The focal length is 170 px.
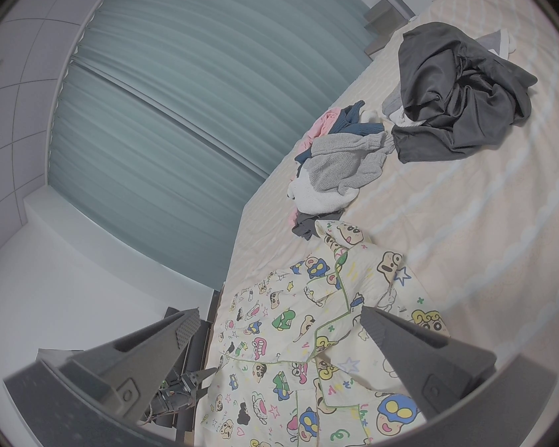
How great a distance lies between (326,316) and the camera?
0.25 m

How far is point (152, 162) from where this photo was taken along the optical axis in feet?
4.10

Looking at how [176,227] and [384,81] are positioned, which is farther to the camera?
[176,227]

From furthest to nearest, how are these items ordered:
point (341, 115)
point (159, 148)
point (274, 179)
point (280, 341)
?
point (159, 148) > point (274, 179) > point (341, 115) > point (280, 341)

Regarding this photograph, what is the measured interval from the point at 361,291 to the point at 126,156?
1925 mm

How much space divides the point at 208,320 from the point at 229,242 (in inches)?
38.77

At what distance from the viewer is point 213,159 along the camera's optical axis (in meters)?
1.31

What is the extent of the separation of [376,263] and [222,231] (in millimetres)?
1693

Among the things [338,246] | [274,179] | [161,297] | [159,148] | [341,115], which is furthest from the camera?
[161,297]

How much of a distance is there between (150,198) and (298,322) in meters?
1.78

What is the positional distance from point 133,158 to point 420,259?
6.300 ft

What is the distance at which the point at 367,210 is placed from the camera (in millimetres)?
306

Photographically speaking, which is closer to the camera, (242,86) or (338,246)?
(338,246)

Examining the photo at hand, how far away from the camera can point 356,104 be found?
0.37 metres

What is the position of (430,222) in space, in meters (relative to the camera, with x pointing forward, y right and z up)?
(0.191, 0.209, 0.002)

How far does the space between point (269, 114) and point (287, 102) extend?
0.17 m

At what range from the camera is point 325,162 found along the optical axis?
0.36 m

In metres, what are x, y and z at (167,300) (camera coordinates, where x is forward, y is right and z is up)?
(1.601, -1.253, -0.864)

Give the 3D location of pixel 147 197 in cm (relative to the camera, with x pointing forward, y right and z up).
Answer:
(141.9, -130.2, 25.4)

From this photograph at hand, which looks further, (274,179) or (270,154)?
(270,154)

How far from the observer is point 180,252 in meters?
1.79

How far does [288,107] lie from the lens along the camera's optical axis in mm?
1153

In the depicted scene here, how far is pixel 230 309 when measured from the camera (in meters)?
0.57
